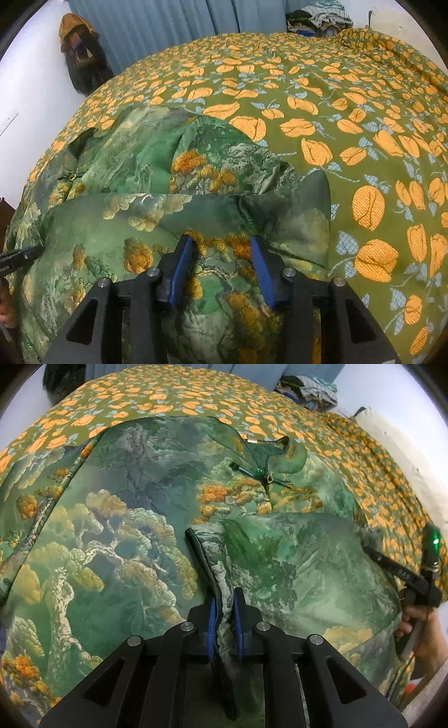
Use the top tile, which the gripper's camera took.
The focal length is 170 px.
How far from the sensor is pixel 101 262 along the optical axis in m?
0.085

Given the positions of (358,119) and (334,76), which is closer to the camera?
(358,119)

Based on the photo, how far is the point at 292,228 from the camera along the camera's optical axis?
95 mm

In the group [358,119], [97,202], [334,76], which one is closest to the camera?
[97,202]

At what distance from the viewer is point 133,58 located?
59.27 inches

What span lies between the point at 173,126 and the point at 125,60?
251.8 cm

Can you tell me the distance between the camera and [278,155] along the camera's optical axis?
0.151m

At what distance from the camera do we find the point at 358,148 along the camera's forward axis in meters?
0.134

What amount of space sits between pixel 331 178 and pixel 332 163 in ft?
0.069

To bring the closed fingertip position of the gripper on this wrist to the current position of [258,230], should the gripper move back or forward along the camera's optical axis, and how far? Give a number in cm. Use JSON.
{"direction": "back", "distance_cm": 2.5}

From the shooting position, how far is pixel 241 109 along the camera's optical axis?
21.2 centimetres

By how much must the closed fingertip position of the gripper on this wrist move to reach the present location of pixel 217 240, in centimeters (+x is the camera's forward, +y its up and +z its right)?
(-3.0, 0.9, -0.3)

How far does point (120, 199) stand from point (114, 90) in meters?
0.745

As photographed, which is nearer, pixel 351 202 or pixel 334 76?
pixel 351 202

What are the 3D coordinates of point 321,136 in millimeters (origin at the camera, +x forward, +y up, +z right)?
(155, 62, 108)

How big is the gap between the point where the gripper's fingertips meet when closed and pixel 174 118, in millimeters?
126

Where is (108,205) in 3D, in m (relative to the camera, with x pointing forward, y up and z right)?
(0.111, -0.009, -0.086)

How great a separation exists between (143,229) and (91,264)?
0.048 metres

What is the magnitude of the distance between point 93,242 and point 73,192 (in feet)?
0.319

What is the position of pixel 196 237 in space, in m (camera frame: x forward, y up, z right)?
(0.099, -0.026, -0.015)

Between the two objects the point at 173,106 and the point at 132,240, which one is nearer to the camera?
the point at 132,240

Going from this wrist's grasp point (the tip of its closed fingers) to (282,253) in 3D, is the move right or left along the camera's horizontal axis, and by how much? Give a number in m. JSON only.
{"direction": "right", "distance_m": 0.035}

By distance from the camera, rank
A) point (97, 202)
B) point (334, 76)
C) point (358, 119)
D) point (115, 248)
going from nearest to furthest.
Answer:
point (115, 248) < point (97, 202) < point (358, 119) < point (334, 76)

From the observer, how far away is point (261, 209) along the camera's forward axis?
0.338 ft

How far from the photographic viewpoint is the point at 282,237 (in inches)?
3.84

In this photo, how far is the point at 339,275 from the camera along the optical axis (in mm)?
84

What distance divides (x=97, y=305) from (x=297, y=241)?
0.355ft
